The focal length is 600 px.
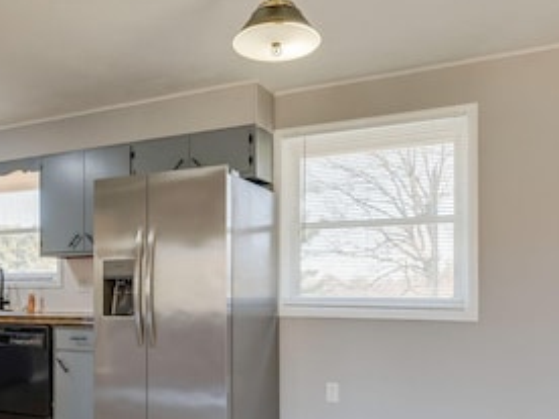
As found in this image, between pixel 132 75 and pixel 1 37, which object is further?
pixel 132 75

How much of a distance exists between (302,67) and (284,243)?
44.3 inches

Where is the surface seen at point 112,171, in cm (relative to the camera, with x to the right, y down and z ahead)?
(-124, -27, 432)

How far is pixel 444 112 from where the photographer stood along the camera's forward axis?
386 centimetres

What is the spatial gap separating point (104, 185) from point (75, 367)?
1.33 meters

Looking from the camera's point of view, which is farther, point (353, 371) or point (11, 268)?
point (11, 268)

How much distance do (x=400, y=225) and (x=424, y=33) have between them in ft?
3.68

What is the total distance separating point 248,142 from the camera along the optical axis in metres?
3.96

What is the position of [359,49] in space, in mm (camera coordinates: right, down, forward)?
(419, -875, 3624)

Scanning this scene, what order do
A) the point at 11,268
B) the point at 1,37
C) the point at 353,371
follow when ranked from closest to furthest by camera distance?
the point at 1,37 → the point at 353,371 → the point at 11,268

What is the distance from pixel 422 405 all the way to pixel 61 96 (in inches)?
124

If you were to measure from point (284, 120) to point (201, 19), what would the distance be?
1.23 m

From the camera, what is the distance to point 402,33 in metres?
3.44

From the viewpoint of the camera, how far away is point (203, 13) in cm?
306

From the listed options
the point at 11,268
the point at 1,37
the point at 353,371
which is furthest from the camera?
the point at 11,268

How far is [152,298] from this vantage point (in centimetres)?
353

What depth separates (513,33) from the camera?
11.6ft

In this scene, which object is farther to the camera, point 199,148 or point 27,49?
point 199,148

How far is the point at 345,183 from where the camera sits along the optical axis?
4071 mm

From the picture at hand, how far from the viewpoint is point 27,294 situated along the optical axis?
4917 mm

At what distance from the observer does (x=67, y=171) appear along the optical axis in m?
4.48

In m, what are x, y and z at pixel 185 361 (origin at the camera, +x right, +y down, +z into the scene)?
(-0.56, 0.90, 3.41)

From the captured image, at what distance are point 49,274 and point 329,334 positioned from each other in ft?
8.22
